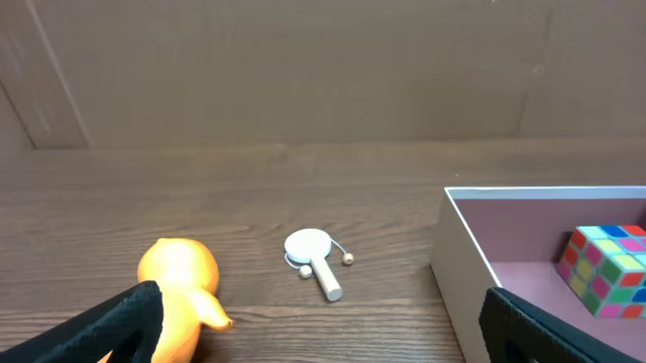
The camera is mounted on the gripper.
Looking through the camera, the point at (80, 96) is about 22.2in away.
The nearer to the camera, of the point at (428, 340) and the point at (226, 14), is the point at (428, 340).
The depth at the point at (458, 309) is 10.4in.
The distance between the camera and the point at (162, 204) comes out to 17.4in.
The camera is separated from the point at (226, 17) by 19.9in.
Relative to the camera, the point at (534, 36) sits at a depth of 21.0in.
The point at (80, 96) lies at a distance from the point at (458, 309) of about 26.2in.
Straight-line distance, the point at (226, 17) to the point at (428, 340): 20.2in.
